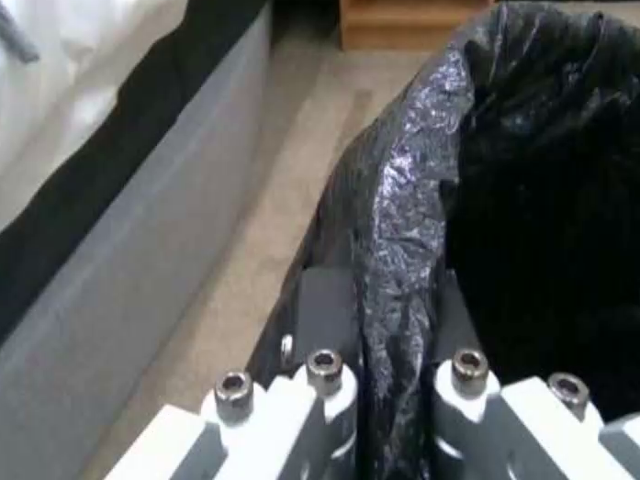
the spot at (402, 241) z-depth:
11cm
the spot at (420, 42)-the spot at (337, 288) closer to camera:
The spot at (337, 288)
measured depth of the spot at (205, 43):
69cm
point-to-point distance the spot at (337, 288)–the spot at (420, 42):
119cm
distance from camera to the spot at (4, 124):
31cm
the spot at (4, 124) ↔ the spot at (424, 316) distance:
33cm
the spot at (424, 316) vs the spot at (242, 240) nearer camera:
The spot at (424, 316)
